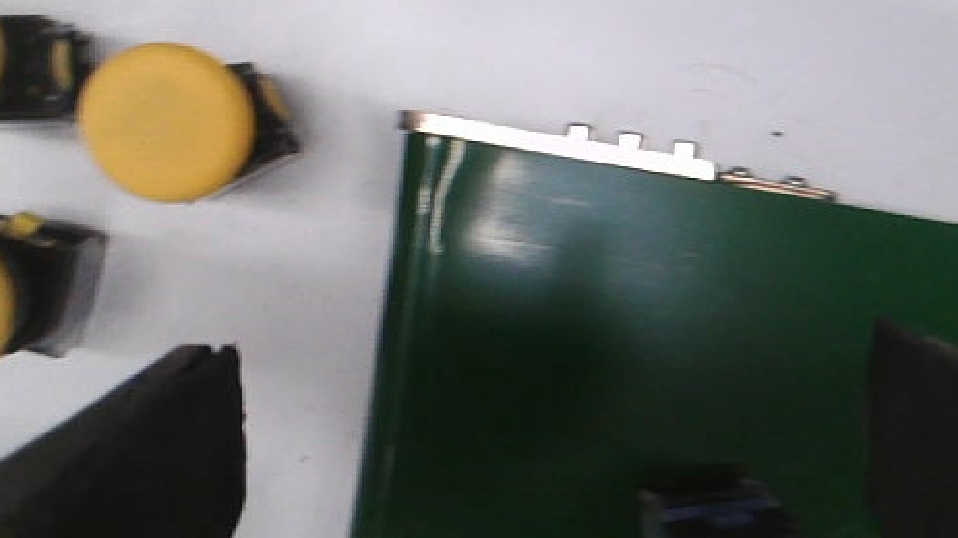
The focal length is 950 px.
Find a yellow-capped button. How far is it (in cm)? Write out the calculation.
Location: (167, 113)
Edges: (96, 158), (243, 85)
Span in pixels = √((243 - 96)² + (158 - 85)²) = 164 px
True span ≈ 3.7 cm
Distance from the camera = focal length · true span / span in pixels = 950 · 3.7 / 164 = 21.4 cm
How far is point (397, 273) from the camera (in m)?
0.239
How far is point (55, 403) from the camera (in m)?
0.290
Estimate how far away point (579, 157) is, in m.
0.238
